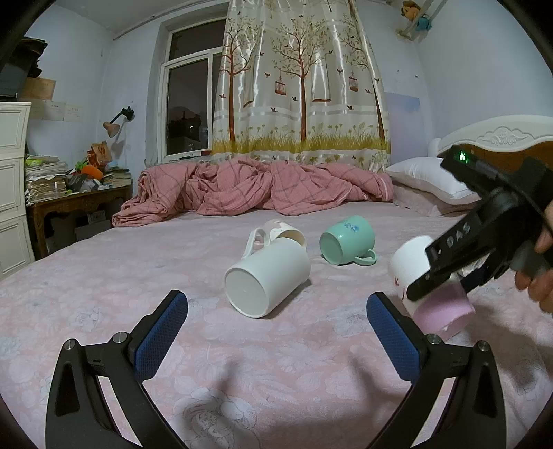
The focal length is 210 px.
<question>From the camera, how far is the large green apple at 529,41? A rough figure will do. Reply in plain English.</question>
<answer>I don't see any large green apple in this image.</answer>
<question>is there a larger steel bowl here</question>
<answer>no</answer>
<question>What is the depth value of the pink quilt at 259,187? A rough figure will do. Reply in plain English.</question>
<answer>Around 41 inches.</answer>
<question>Camera distance of the plain white mug at 266,280? A rough figure will do. Reply in plain English.</question>
<answer>Close to 10 inches.</answer>
